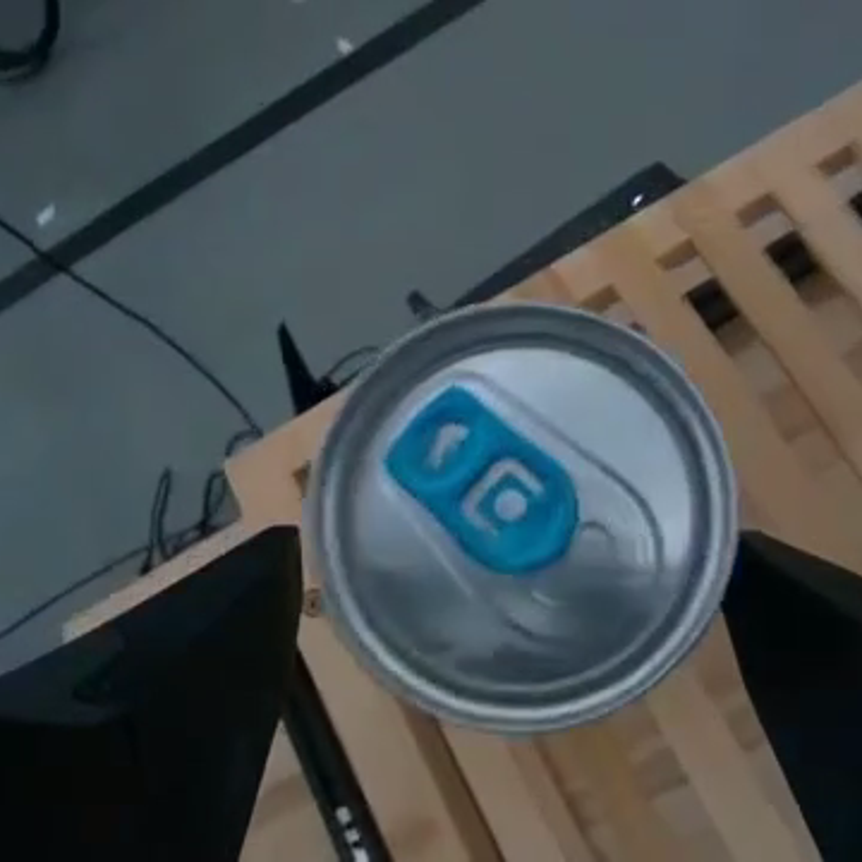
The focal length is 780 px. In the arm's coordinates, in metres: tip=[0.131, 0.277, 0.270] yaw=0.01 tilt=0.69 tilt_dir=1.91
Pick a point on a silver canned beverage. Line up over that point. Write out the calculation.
Silver canned beverage: pixel (523, 518)
Spot straight below the gripper: (531, 573)
Error right in the picture ≈ 0.003 m
Error up in the picture ≈ 0.003 m
Picture right, in the arm's axes = (cos(yaw), sin(yaw)) = (cos(0.01), sin(0.01)) = (1.000, 0.010)
Picture up, in the arm's axes = (-sin(yaw), cos(yaw)) = (-0.010, 1.000)
Move = error right * picture right + error up * picture up = 0.003 * (1.000, 0.010) + 0.003 * (-0.010, 1.000) = (0.003, 0.003) m
Target = tip + move = (0.131, 0.277) + (0.003, 0.003) = (0.134, 0.280) m
Distance to move = sqrt(0.003^2 + 0.003^2) = 0.004 m
Lined up already (within 0.02 m)? 0.004 < 0.02, so yes
